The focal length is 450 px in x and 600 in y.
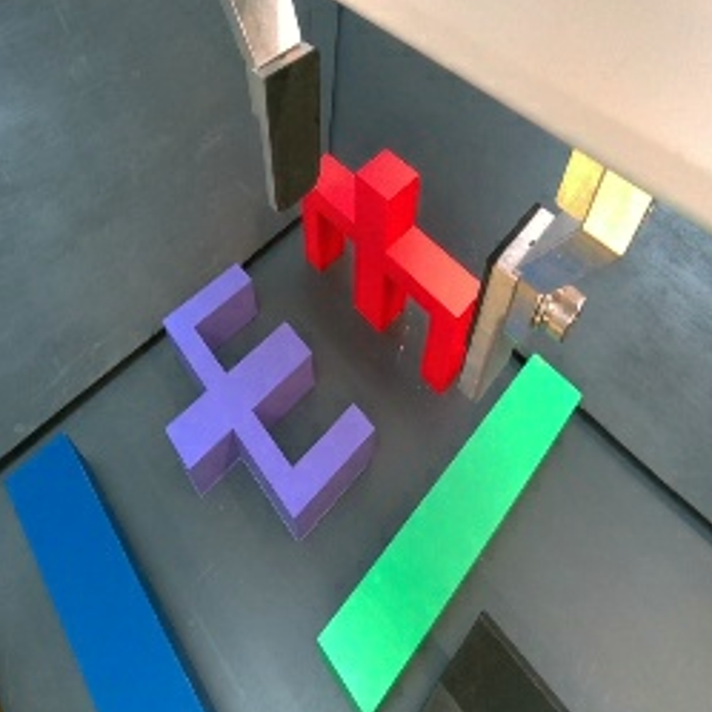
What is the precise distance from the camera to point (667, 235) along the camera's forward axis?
11.61 inches

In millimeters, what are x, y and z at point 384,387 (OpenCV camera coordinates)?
(21, 18, 337)

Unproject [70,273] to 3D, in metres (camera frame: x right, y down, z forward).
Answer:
(-0.204, -0.044, 0.314)

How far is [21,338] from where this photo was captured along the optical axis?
0.981 feet

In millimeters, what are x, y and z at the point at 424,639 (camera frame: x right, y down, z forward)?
(37, 114, 239)

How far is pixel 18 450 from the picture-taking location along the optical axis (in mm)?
309

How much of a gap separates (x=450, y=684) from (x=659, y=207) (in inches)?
10.30

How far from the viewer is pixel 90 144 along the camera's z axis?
31.7 cm

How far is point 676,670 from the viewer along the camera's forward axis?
9.97 inches

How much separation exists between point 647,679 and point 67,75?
467 mm

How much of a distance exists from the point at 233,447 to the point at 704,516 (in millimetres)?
306

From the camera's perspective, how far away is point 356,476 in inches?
11.84

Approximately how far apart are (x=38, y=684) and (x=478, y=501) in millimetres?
258

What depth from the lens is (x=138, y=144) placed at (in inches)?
13.15

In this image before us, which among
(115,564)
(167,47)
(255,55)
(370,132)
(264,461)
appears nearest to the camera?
(255,55)

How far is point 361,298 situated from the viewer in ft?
1.180

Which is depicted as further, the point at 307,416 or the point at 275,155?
the point at 307,416

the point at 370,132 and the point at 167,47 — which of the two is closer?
the point at 167,47

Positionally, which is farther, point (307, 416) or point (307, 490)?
point (307, 416)

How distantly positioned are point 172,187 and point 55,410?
0.498 ft

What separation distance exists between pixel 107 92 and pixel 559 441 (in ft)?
1.241

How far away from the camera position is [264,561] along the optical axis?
277mm

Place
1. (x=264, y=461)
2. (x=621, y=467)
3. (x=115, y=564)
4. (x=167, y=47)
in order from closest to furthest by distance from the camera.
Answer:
(x=115, y=564) → (x=264, y=461) → (x=621, y=467) → (x=167, y=47)
